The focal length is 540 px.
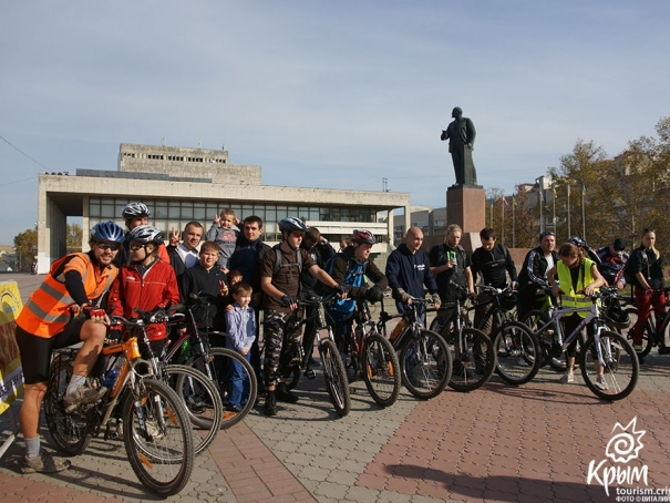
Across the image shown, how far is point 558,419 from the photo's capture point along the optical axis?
5.22 m

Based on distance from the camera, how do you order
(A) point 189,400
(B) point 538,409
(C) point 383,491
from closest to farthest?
1. (C) point 383,491
2. (A) point 189,400
3. (B) point 538,409

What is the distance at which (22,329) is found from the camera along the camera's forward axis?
13.2ft

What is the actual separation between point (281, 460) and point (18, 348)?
2.36 m

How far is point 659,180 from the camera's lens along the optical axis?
3953 centimetres

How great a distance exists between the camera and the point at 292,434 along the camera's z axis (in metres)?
4.84

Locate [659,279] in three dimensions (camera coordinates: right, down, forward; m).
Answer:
(4.83, 0.42, 8.11)

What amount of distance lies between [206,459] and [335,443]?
3.50 ft

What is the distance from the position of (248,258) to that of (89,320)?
2.19 meters

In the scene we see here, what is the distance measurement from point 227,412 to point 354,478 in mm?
1674

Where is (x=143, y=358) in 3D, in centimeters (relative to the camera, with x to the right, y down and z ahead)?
(-146, 82, 413)

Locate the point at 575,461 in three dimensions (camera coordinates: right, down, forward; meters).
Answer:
(1.85, 1.62, 4.20)

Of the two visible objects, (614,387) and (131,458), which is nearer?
(131,458)

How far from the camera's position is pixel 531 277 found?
7.12 meters

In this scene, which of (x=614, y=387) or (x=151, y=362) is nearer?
(x=151, y=362)

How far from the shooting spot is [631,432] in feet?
15.8

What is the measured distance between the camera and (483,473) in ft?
13.0

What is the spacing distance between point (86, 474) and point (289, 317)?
2367mm

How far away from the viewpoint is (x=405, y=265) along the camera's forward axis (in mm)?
6587

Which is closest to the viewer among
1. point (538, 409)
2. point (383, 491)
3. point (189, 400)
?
point (383, 491)

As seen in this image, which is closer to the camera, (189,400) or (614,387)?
(189,400)

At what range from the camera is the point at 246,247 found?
617 centimetres

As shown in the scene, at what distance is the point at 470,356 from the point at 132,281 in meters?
3.73
